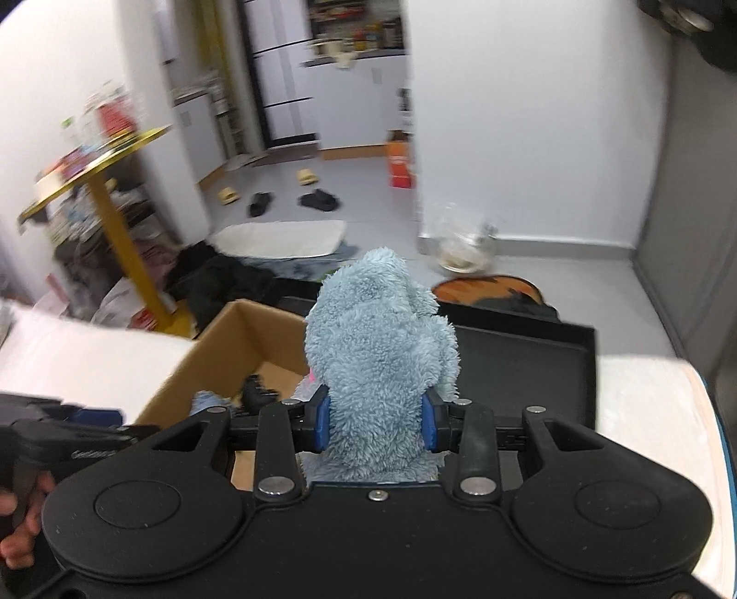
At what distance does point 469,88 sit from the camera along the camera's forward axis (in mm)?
864

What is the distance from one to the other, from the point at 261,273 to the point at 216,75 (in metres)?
2.30

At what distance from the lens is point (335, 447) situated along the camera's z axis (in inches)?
4.32

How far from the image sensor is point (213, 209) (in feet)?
6.18

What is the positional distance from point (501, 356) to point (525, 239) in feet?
3.16

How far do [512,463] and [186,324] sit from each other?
1.15 metres

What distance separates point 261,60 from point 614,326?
2976 mm

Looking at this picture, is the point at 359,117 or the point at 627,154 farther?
the point at 359,117

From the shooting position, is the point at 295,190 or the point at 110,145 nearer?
the point at 110,145

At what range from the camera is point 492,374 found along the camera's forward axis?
326mm

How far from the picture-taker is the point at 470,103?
2.939 ft

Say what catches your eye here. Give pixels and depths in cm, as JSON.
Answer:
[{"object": "fluffy grey-blue plush toy", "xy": [379, 350], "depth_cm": 11.9}, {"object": "black tray", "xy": [530, 364], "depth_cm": 32.5}]

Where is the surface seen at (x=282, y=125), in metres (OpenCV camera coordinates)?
(-0.831, -1.550, 2.590)

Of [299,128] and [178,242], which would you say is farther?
[299,128]

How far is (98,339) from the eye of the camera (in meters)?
0.44

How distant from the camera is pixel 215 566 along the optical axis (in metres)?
0.04

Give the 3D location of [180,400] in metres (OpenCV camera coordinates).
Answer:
(-0.180, 0.087, 0.268)

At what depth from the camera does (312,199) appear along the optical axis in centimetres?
164.9
